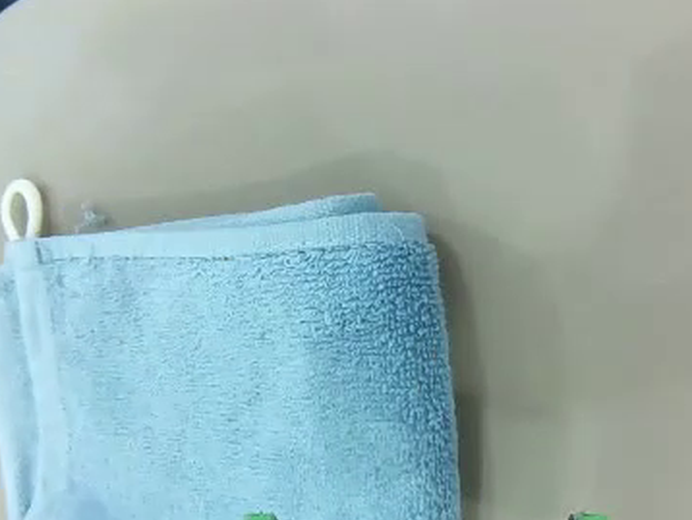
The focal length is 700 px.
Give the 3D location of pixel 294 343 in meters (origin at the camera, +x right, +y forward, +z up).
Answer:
(-0.013, 0.179, -0.021)

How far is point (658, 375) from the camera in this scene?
157 millimetres

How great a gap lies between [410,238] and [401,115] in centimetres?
4.1

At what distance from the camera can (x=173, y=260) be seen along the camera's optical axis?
0.657 ft

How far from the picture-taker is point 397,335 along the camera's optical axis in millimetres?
166

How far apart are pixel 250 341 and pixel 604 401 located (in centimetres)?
9.4

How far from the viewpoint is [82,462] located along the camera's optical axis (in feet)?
0.76

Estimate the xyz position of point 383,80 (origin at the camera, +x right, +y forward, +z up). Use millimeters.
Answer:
(10, 190, 50)

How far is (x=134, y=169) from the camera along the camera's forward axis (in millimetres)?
233

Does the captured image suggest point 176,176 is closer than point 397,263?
No

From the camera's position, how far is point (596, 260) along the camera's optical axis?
164mm

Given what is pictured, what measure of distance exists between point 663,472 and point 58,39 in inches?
10.13

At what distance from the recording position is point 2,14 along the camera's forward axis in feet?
0.90

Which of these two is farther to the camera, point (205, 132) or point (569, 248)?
point (205, 132)

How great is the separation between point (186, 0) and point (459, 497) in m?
0.18

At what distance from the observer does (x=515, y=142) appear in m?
0.17

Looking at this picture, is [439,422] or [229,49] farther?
[229,49]
